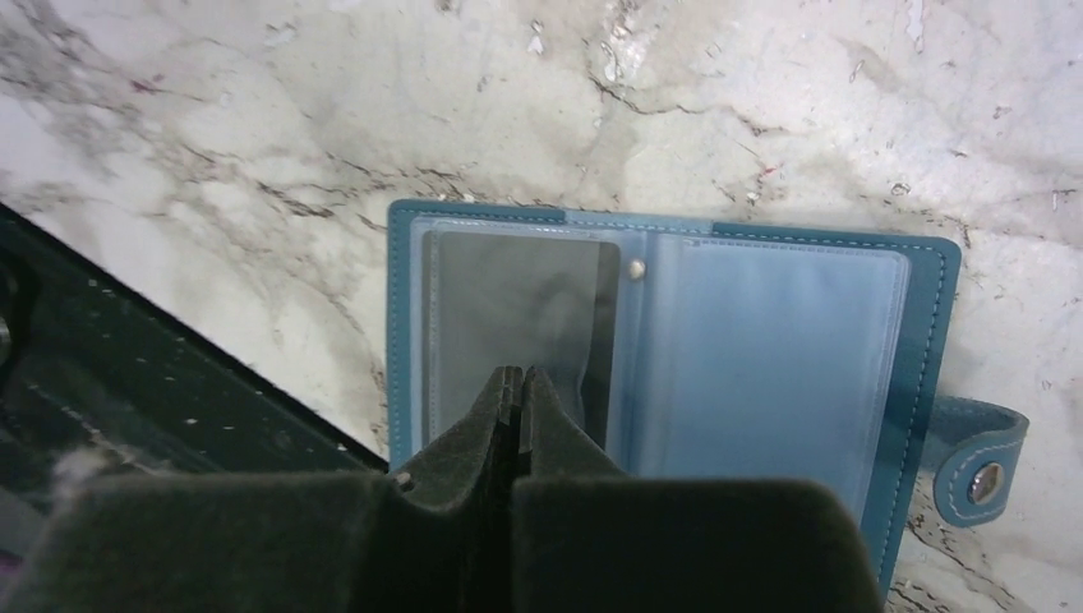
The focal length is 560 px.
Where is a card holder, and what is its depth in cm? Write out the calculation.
Location: (734, 344)
Edge pixels: (389, 374), (1026, 424)
Size in the image = sqrt((1026 - 389)^2 + (424 - 374)^2) = 639 px
Actual size: about 18.5 cm
Depth = focal length * actual size / size in the image = 560 * 18.5 / 639 = 16.2 cm
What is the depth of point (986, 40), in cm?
13.1
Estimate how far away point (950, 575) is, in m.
0.160
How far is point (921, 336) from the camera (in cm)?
14.3
